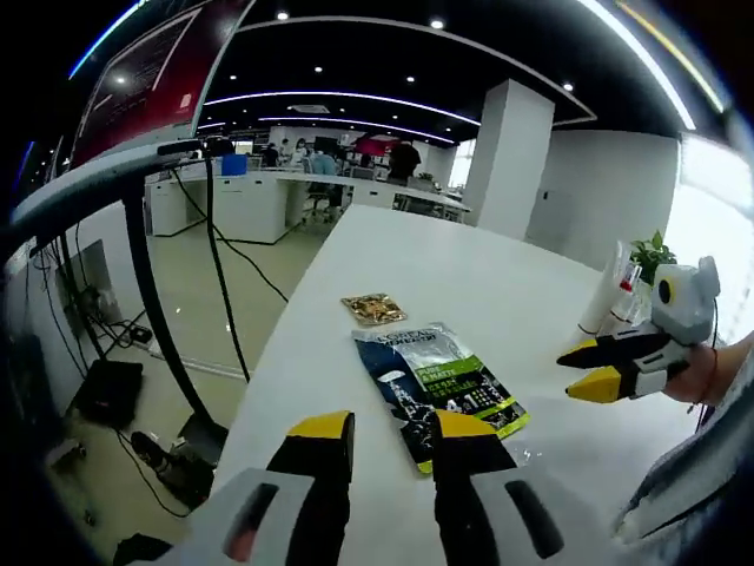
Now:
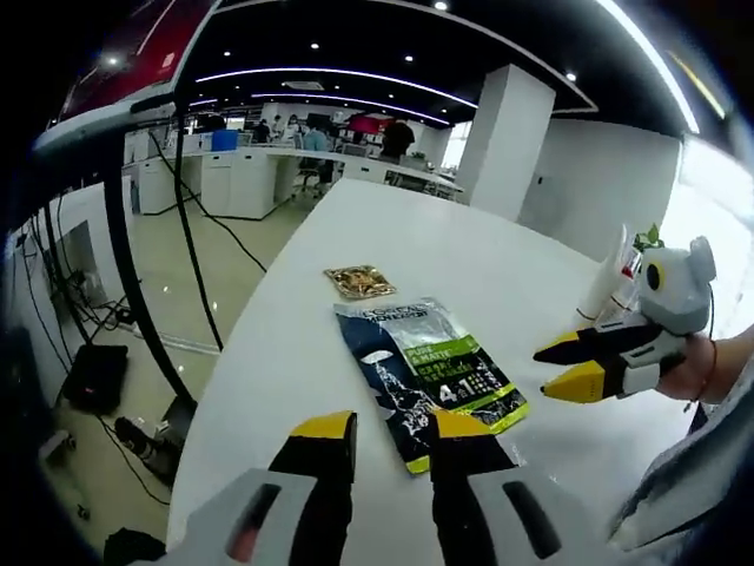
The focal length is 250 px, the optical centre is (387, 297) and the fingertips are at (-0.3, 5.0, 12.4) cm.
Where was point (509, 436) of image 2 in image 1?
[510, 442]
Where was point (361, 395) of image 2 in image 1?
[377, 409]
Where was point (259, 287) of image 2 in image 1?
[282, 316]
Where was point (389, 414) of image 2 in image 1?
[403, 424]
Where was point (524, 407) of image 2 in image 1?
[524, 417]
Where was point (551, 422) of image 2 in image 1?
[551, 431]
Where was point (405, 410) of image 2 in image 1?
[417, 421]
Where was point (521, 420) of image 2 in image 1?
[520, 429]
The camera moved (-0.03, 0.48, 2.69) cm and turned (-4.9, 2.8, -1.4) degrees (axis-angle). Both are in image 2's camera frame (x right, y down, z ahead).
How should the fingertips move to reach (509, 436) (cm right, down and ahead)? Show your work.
Same point in image 1: (510, 442)
Lens distortion: too large to triangulate
Estimated depth ≈ 13.7 cm
Right of the camera ≈ 8.4 cm
Down from the camera ≈ 9.5 cm
From the fingertips = (right, down, depth) - fingertips = (8.4, 9.5, 13.7) - (-0.3, 5.0, 12.4) = (8.7, 4.5, 1.3) cm
Is that point where the fingertips would close? no
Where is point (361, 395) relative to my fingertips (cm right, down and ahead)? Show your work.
Same point in image 1: (377, 409)
Lens distortion: too large to triangulate
Estimated depth ≈ 15.4 cm
Right of the camera ≈ -1.7 cm
Down from the camera ≈ 6.4 cm
From the fingertips = (right, down, depth) - fingertips = (-1.7, 6.4, 15.4) - (-0.3, 5.0, 12.4) = (-1.4, 1.4, 3.0) cm
Is that point where the fingertips would close? no
